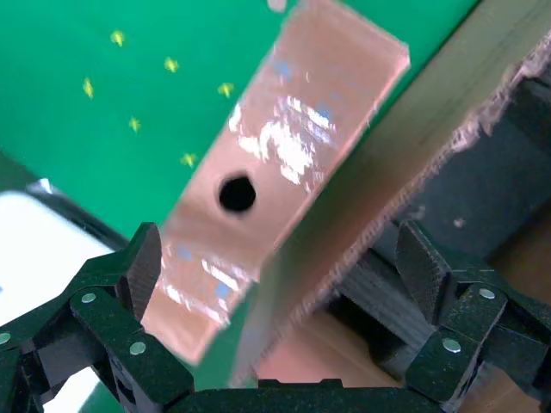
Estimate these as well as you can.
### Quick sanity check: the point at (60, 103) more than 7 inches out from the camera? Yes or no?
Yes

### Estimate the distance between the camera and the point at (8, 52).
16.8 inches

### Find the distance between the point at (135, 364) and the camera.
3.0 inches

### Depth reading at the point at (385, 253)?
17.0 inches

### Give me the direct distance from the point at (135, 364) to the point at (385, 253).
15.2 inches

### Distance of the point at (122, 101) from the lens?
17.1 inches

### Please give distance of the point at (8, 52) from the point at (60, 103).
3.2 inches

